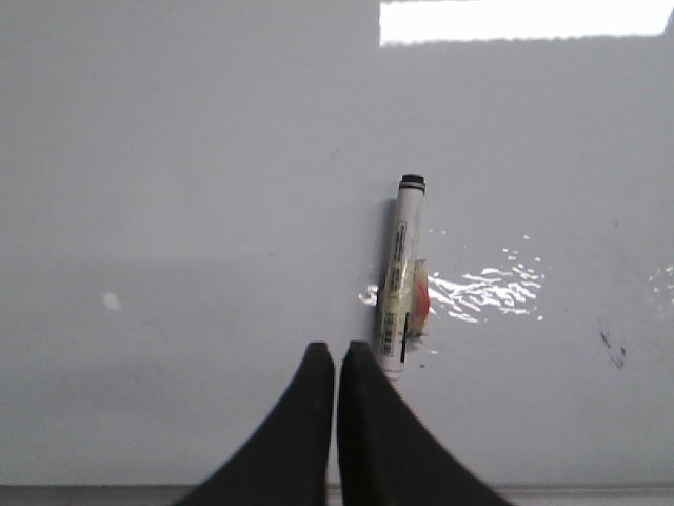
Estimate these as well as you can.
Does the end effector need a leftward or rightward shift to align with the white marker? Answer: Right.
